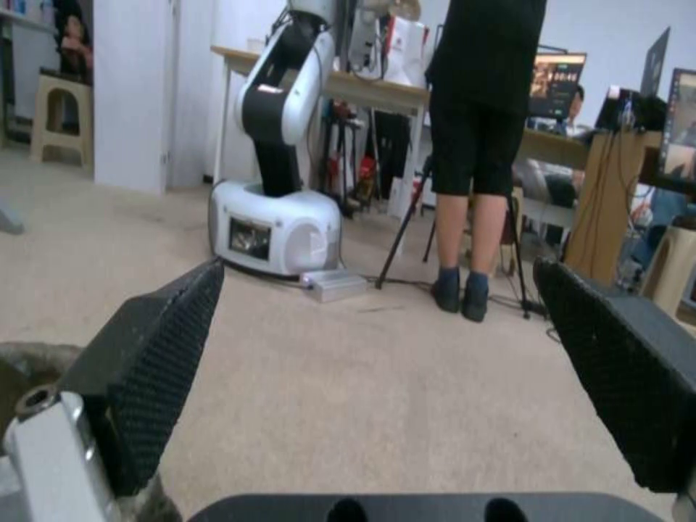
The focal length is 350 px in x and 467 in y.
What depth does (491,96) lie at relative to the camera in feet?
3.725

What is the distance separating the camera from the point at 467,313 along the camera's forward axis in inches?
49.57

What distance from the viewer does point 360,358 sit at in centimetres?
89.8

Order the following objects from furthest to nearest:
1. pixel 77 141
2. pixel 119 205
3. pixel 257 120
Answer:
pixel 77 141
pixel 119 205
pixel 257 120

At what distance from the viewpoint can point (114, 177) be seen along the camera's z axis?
65.42 inches

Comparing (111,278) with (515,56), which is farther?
(515,56)

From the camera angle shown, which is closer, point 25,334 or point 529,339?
point 25,334

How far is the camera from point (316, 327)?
3.225ft

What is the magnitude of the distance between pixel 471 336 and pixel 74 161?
7.187 ft

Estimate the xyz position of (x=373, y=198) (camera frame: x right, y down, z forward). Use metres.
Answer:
(0.202, -0.394, 2.940)

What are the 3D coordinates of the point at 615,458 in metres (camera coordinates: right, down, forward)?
(0.574, 0.320, 0.755)

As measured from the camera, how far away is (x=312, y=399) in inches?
28.54

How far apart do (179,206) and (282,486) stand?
137.9 cm

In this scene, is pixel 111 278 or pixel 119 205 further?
pixel 119 205

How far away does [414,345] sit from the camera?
101.6 centimetres

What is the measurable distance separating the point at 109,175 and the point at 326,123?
3.649 ft

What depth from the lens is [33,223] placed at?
111.2cm

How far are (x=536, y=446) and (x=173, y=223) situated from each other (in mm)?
1355

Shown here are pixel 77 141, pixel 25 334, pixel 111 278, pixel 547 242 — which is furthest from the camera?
pixel 547 242

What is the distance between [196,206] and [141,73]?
49.3cm

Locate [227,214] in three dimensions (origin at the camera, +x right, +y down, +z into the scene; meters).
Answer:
(-0.399, -0.116, 1.152)

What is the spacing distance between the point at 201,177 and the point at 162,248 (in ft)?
3.218

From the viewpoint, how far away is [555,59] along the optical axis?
1.935m
